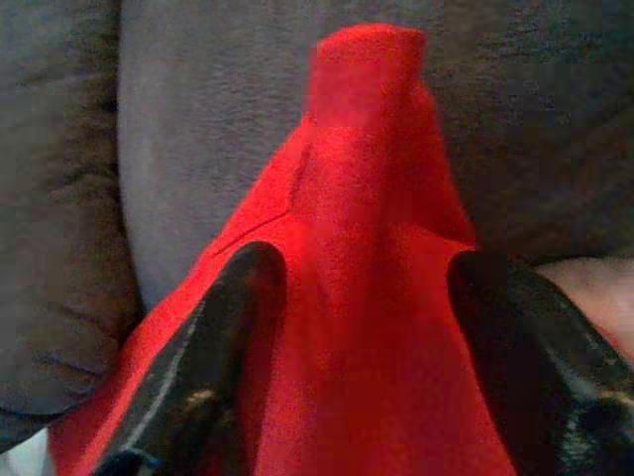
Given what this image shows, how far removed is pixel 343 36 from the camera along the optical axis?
0.339 ft

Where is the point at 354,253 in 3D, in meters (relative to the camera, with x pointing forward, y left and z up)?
(0.097, -0.009, -0.005)

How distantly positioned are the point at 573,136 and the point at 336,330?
0.296 feet

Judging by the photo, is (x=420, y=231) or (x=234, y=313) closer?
(x=234, y=313)

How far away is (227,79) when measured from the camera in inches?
6.16

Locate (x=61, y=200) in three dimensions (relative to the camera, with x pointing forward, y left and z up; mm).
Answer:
(267, 173, 22)

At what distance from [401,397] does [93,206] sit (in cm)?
25.5

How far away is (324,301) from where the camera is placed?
0.101m

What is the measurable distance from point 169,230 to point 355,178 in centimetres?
14.0

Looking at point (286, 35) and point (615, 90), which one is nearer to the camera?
point (615, 90)

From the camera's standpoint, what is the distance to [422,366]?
104 mm

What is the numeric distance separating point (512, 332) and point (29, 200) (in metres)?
0.294

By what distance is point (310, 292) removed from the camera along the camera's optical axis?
103 mm

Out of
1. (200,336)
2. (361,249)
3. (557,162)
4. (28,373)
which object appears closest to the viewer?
(200,336)

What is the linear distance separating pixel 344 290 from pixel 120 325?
214 mm

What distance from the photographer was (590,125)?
0.372 feet

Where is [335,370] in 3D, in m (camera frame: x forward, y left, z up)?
(0.100, -0.005, -0.034)

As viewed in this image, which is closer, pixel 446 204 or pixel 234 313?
pixel 234 313

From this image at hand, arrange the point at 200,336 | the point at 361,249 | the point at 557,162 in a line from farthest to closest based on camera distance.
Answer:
the point at 557,162 → the point at 361,249 → the point at 200,336

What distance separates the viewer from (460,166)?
0.123m

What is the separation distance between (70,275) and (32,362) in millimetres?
54

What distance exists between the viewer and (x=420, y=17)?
10.5 cm

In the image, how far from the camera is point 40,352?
0.225 meters
